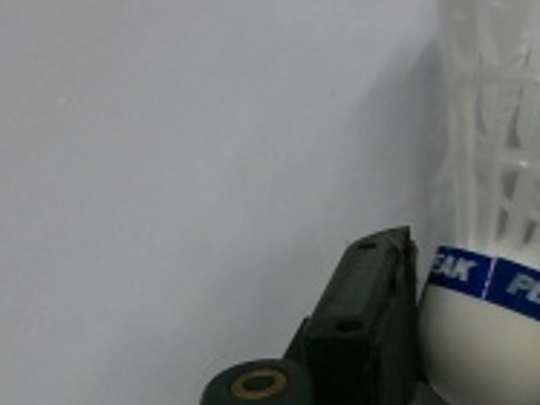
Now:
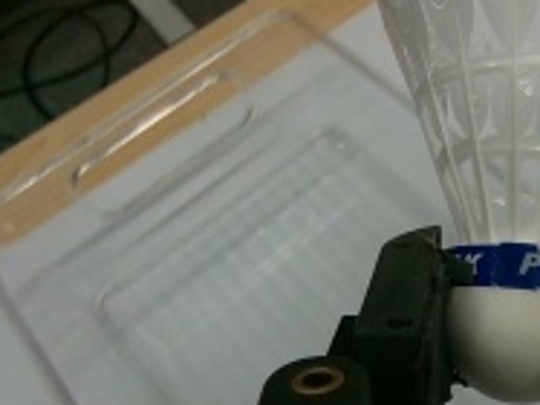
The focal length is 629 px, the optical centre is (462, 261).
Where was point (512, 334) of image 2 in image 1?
moved
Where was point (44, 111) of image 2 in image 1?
out of view
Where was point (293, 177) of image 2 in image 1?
out of view
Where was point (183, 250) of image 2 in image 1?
out of view
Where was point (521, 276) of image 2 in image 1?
moved
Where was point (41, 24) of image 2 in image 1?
out of view
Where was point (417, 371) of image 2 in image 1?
on the gripper
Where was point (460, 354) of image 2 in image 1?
on the gripper
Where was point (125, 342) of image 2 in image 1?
out of view
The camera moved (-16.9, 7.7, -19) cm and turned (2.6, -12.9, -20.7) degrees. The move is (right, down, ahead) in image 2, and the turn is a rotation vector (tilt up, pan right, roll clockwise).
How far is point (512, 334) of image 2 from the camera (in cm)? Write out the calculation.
Match in image 1: it moved, so can't triangulate
Depth by eye ≈ 9.2 cm
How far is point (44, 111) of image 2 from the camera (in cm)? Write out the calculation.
Match in image 1: out of view, so can't triangulate
Depth by eye ≈ 136.7 cm
